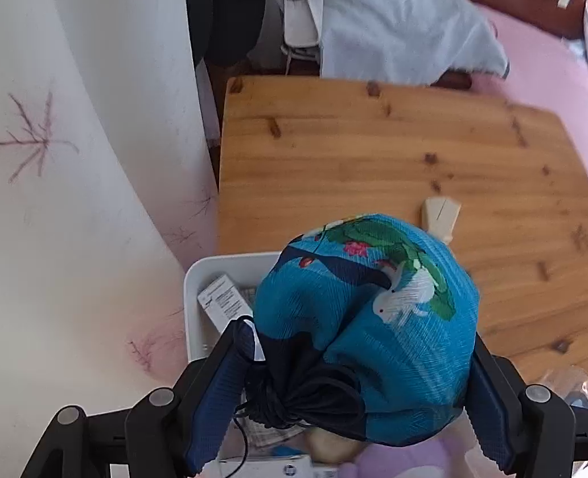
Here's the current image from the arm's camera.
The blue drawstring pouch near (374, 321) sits 80 mm from the camera.
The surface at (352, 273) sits 84 mm from the camera.
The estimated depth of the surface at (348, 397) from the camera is 87 mm.
